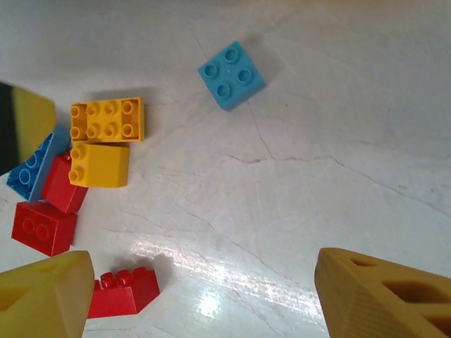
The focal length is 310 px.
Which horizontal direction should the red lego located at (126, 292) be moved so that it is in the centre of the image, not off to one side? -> Right
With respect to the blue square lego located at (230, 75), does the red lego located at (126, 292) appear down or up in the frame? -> Down
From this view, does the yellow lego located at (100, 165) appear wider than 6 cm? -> No
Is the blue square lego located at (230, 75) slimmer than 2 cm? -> No
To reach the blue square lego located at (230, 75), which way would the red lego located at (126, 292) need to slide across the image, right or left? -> Right
